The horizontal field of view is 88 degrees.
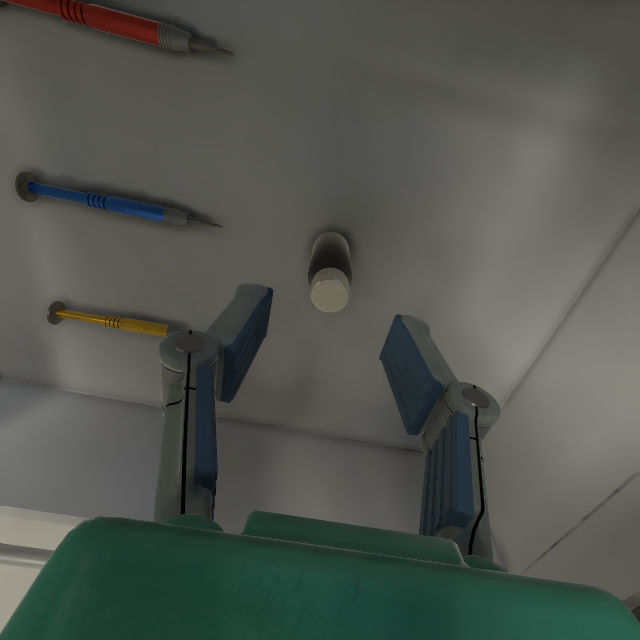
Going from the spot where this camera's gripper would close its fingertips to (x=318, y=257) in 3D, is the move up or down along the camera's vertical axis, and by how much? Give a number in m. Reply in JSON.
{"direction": "up", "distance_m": 0.041}

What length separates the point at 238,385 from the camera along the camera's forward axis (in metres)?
0.105

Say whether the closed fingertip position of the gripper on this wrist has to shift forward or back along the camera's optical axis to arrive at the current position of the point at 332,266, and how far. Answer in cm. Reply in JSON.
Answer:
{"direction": "forward", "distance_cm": 4.4}

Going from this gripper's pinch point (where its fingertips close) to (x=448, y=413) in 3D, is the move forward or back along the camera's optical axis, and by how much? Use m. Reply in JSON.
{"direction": "back", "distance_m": 0.032}

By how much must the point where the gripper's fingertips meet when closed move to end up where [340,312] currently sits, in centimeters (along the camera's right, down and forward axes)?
(1.2, -1.3, 12.1)

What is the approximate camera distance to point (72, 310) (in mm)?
255

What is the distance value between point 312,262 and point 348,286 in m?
0.030

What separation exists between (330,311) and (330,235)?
65mm

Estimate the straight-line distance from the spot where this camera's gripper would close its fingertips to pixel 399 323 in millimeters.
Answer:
28

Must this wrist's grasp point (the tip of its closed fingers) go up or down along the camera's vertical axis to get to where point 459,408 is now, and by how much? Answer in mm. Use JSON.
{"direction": "down", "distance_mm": 17}

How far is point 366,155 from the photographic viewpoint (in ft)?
0.635

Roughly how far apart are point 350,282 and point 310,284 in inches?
0.85

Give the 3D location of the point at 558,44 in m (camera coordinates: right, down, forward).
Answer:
(0.119, -0.138, 0.165)

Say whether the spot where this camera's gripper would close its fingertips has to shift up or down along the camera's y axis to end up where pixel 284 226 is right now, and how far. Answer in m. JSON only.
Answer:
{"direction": "up", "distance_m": 0.068}

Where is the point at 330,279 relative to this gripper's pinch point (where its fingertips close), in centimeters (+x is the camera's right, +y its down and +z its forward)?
(0.2, -2.6, 3.0)

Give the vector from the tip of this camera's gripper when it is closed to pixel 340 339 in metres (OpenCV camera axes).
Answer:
(0.013, 0.008, 0.133)

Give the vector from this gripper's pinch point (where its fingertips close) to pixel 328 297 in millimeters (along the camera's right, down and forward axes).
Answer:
(1, -18, 35)

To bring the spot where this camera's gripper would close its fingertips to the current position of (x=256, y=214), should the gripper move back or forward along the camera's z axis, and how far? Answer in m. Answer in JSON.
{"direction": "forward", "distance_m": 0.086}

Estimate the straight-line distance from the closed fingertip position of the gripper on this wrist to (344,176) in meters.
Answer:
0.119

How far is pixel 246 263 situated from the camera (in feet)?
0.756
